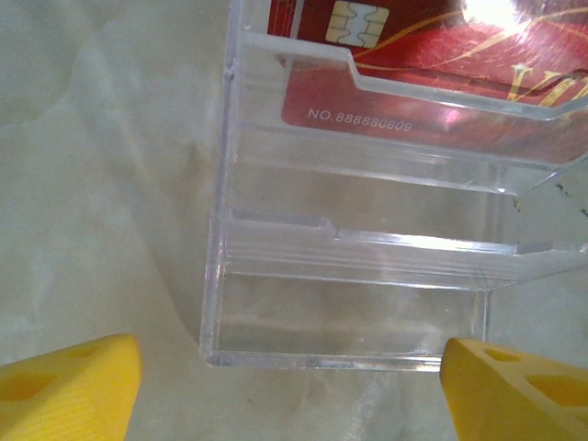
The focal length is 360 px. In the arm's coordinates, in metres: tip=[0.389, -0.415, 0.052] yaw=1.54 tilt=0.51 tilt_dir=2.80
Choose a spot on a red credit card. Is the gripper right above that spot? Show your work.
Red credit card: pixel (517, 50)
Spot straight below the gripper: (274, 324)
Gap right in the picture: about 0.044 m
Gap up in the picture: about 0.070 m
Picture right, in the arm's axes = (cos(yaw), sin(yaw)) = (cos(1.54), sin(1.54)) = (0.031, 1.000)
Picture up, in the arm's axes = (-sin(yaw), cos(yaw)) = (-1.000, 0.031)
Move = gap right * picture right + gap up * picture up = 0.044 * (0.031, 1.000) + 0.070 * (-1.000, 0.031) = (-0.069, 0.046) m
Target = tip + move = (0.389, -0.415) + (-0.069, 0.046) = (0.320, -0.369) m
Length of the move = sqrt((-0.069)^2 + 0.046^2) = 0.083 m
Lined up (within 0.02 m)? 0.083 >= 0.02, so no
